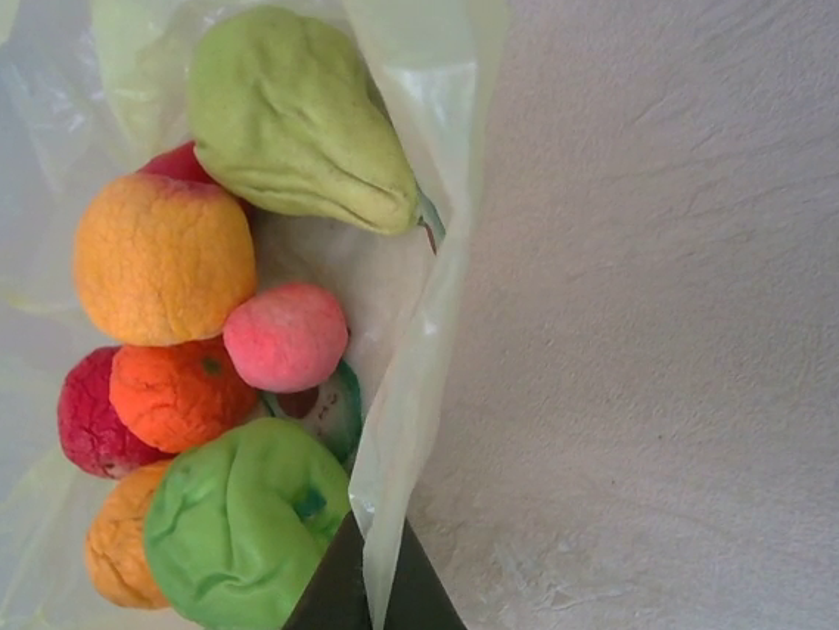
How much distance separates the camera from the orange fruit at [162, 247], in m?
Approx. 0.199 metres
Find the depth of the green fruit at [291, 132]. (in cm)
Approx. 18.2 centimetres
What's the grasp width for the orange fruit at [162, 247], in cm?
Approx. 6.5 centimetres
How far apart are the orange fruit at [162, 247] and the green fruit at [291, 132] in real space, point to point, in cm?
Approx. 6.0 centimetres
